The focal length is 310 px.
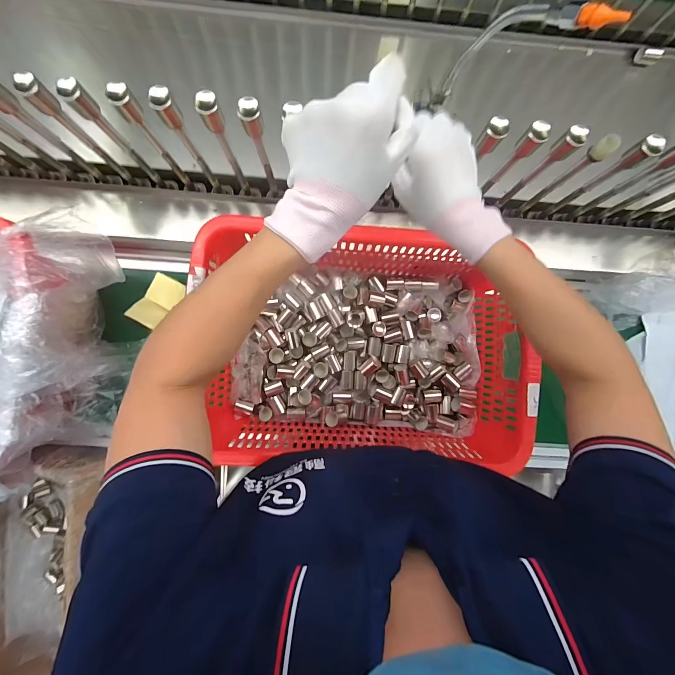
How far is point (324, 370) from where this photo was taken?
585 mm

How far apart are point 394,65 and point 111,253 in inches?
20.29

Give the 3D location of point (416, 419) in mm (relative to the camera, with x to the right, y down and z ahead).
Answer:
(148, 154, 585)

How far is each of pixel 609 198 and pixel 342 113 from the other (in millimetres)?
571

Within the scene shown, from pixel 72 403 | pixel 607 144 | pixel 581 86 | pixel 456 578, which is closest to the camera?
pixel 456 578

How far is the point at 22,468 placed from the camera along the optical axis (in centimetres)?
48.5

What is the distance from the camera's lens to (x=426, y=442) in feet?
1.702

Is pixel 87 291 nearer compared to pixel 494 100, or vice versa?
pixel 87 291

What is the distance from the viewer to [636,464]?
0.243 meters

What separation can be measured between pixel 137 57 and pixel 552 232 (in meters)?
1.060

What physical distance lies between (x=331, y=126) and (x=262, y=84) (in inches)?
27.64

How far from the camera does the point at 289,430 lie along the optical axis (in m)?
0.536

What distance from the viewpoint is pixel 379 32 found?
2.080 ft

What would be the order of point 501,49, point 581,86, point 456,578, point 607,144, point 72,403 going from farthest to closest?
point 581,86
point 501,49
point 72,403
point 607,144
point 456,578

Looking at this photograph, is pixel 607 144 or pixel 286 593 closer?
pixel 286 593

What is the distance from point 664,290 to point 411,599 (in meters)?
0.671

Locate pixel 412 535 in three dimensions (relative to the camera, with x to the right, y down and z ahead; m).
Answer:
(0.051, 0.135, 0.213)

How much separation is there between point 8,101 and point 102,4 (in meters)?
0.435

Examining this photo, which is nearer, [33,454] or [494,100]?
[33,454]

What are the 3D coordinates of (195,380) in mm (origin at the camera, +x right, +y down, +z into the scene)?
(-133, 40, 293)

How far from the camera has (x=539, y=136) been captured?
38.1 centimetres

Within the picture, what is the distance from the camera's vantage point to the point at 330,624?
0.562ft

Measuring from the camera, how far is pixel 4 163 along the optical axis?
53.0cm
